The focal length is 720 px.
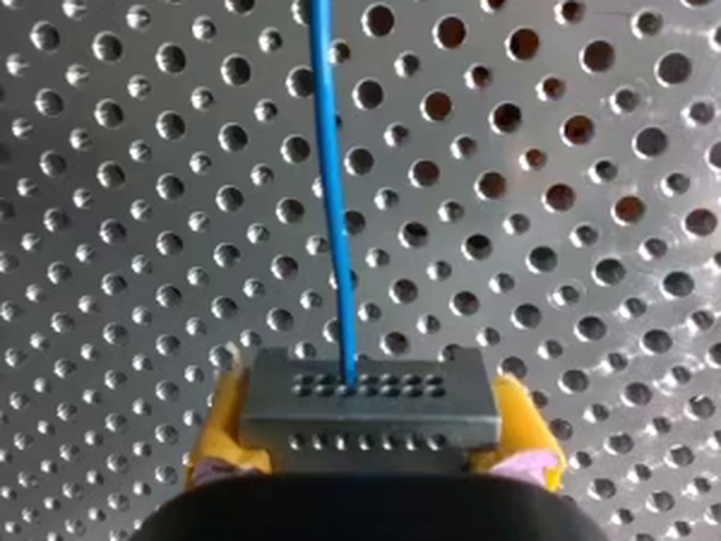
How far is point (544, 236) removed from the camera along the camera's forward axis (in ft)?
0.72

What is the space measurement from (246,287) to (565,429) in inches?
4.76

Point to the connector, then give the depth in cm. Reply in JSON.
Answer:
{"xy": [371, 402], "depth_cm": 11.5}

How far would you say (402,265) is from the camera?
23.2cm

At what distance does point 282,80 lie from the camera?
0.705 feet

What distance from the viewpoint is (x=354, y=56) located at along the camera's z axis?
0.21 metres

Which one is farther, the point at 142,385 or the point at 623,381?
the point at 142,385

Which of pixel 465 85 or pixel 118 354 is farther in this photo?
pixel 118 354

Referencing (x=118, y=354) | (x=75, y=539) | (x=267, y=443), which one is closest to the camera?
(x=267, y=443)

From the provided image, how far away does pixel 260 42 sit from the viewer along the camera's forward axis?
212 mm

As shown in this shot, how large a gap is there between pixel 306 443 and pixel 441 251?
124mm

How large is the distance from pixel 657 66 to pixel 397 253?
0.09 m

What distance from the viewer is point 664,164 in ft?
0.68

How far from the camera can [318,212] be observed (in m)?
0.23

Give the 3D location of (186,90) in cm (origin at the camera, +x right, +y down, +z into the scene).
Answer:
(-5.3, -5.4, 22.1)

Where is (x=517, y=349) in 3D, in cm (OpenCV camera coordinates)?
(5.2, 2.6, 23.7)

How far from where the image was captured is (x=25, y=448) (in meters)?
0.29

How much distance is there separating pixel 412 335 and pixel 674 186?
0.301 ft
